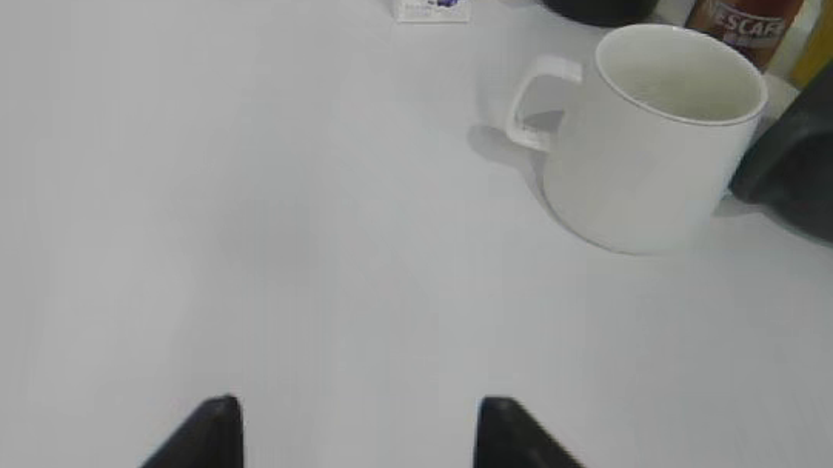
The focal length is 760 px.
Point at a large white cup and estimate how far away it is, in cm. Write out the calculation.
Position in the image: (645, 150)
Endpoints: (577, 232), (676, 28)
Apparent size = sqrt((676 - 577)^2 + (232 - 28)^2) = 227 px
Real size: about 11.5 cm
Depth = focal length * real size / apparent size = 760 * 11.5 / 227 = 38.5 cm
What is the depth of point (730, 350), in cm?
35.9
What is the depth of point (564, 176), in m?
0.397
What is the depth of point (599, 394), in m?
0.338
